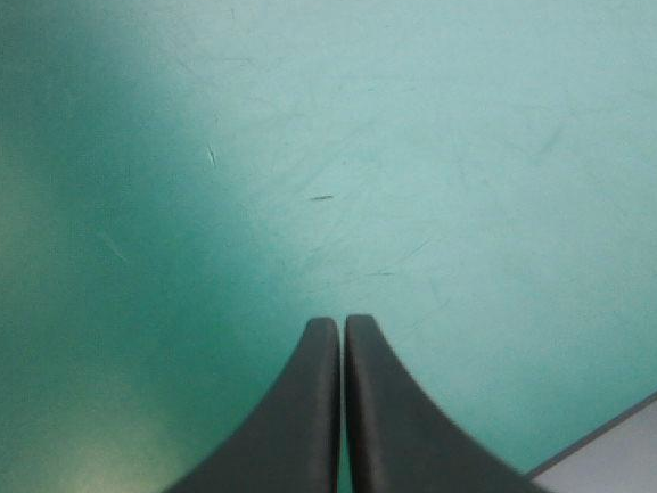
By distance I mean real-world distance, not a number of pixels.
distance between the spot at pixel 392,455 and the spot at pixel 475,270 ... 16 centimetres
the spot at pixel 214,125 camera distance ... 24 centimetres
direct distance the spot at pixel 140,430–the spot at pixel 214,125 ... 12 centimetres
the spot at pixel 476,235 depth estimate ... 23 centimetres
more distant: the spot at pixel 400,341 or the spot at pixel 392,455 ... the spot at pixel 400,341
distance camera to the spot at pixel 475,270 ... 22 centimetres
the spot at pixel 140,430 range from camera ... 21 centimetres
